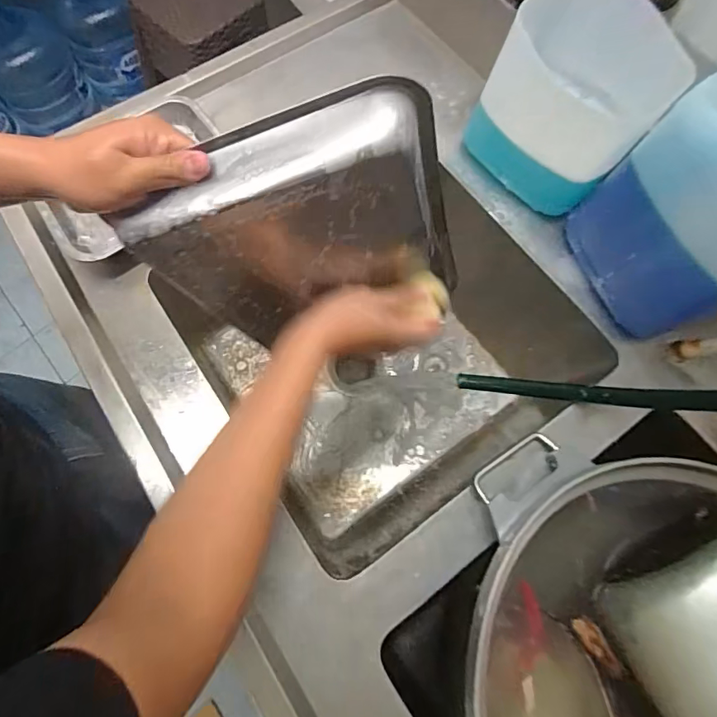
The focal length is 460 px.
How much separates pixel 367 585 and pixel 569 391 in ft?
1.084

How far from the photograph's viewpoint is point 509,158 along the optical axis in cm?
65.3

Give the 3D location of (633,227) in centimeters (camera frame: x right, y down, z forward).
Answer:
(30.3, -15.2, 53.8)

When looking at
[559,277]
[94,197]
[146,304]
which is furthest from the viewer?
[559,277]

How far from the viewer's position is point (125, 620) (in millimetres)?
299

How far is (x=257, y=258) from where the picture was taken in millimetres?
386

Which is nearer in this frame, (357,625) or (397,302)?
(397,302)

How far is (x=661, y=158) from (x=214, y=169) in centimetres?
44.3

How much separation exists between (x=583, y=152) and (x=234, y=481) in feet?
1.707

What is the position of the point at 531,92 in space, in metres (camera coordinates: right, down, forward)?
(0.198, -0.313, 0.529)

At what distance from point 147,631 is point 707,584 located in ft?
1.454

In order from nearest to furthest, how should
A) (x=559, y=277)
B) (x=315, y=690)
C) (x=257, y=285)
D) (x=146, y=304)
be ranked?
1. (x=257, y=285)
2. (x=315, y=690)
3. (x=146, y=304)
4. (x=559, y=277)

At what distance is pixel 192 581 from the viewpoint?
0.326 meters

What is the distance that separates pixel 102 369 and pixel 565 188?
2.116ft

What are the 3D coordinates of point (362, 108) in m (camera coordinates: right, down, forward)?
(0.001, -0.177, 0.307)

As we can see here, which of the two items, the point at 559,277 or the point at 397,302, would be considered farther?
the point at 559,277

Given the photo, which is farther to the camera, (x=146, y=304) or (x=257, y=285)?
(x=146, y=304)

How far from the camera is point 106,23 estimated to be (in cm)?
127.5

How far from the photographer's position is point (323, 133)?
31.5cm

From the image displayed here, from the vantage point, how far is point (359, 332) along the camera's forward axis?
1.494 ft

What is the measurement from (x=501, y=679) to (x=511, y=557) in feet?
0.663

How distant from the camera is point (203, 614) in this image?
1.036 ft

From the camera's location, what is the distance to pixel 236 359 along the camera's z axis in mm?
875
